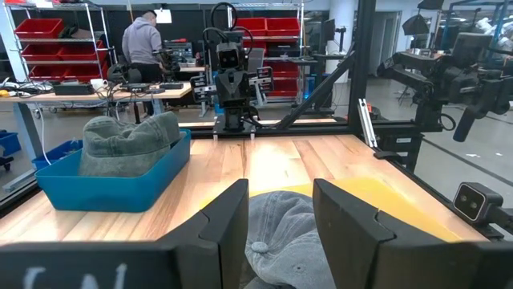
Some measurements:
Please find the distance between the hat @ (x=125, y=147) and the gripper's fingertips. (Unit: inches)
Estimated at 17.0 inches.
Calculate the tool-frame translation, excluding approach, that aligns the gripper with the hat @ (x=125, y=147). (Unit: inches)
You'd move 9.8 inches to the left and 4.0 inches down.
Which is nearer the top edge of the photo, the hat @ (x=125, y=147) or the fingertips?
The hat @ (x=125, y=147) is nearer the top of the photo than the fingertips.
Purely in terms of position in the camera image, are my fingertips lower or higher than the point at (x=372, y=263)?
The fingertips are higher in the camera image.
